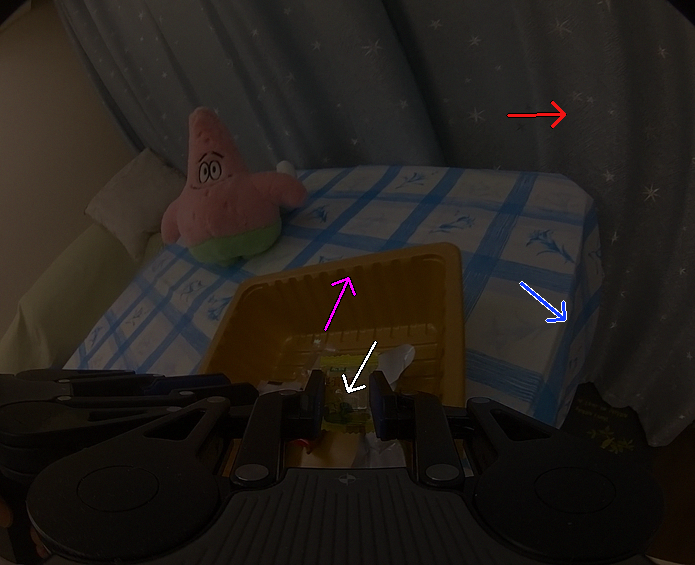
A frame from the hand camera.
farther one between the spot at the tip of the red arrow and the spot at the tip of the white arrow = spot at the tip of the red arrow
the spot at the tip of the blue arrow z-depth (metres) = 0.23
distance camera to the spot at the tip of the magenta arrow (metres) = 0.28
